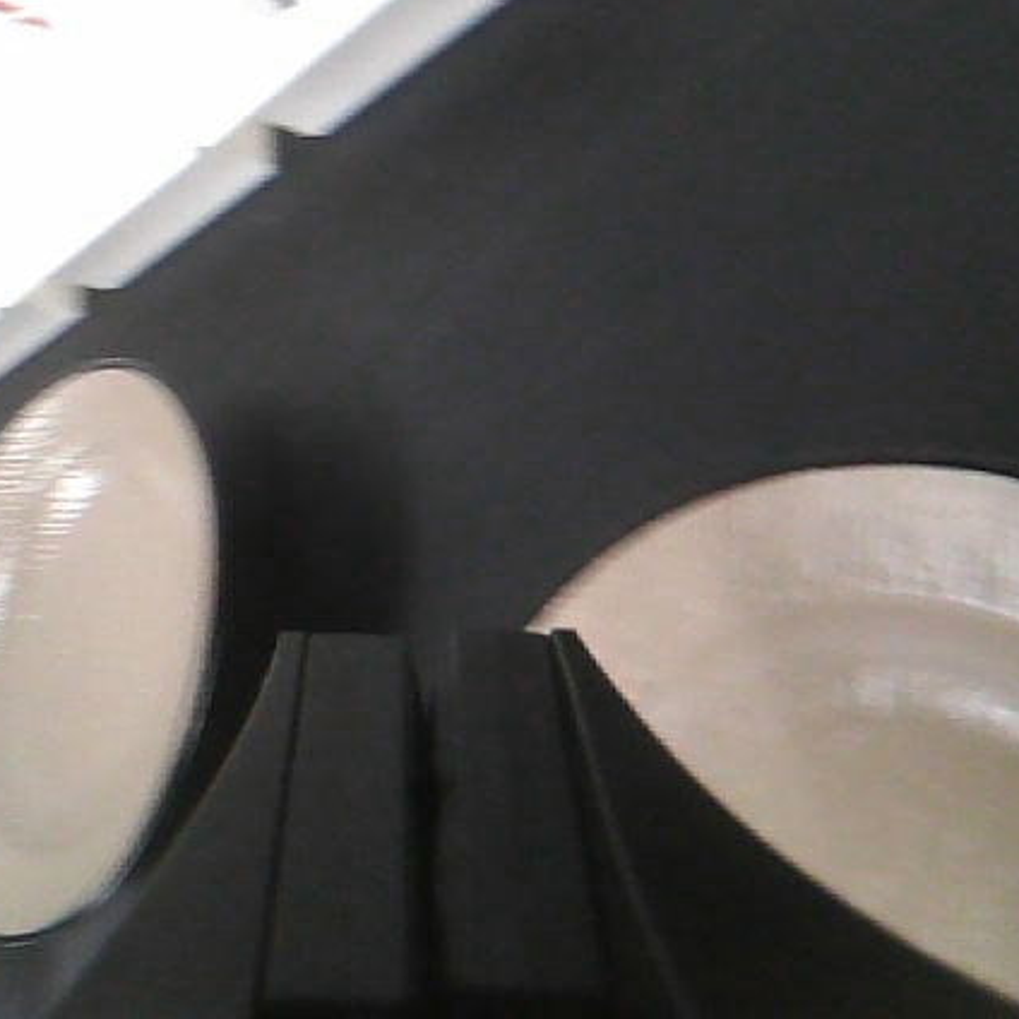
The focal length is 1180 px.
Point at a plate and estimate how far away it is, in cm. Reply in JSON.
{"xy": [61, 647], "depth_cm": 46.9}
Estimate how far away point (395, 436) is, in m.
0.438
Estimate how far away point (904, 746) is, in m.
0.240
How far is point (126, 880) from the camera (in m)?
0.418
